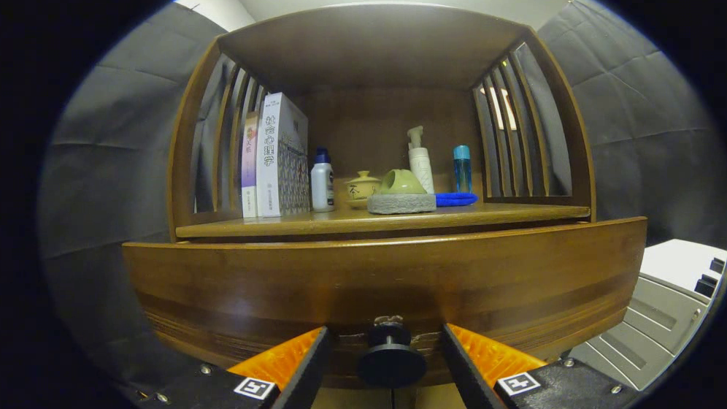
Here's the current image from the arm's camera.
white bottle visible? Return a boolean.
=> True
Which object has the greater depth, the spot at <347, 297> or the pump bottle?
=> The pump bottle.
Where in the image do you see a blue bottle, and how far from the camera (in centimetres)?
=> <462, 168>, 46.7cm
